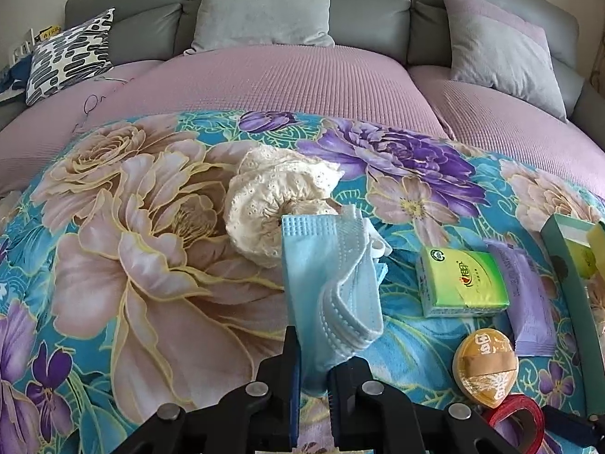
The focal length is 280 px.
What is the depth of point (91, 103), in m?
0.435
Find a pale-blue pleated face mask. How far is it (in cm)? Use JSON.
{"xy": [334, 276], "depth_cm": 10.7}
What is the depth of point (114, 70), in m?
0.611
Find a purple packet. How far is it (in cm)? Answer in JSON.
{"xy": [529, 310], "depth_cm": 16.0}
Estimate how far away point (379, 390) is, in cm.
7.5
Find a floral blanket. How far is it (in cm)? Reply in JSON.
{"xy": [114, 299], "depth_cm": 17.3}
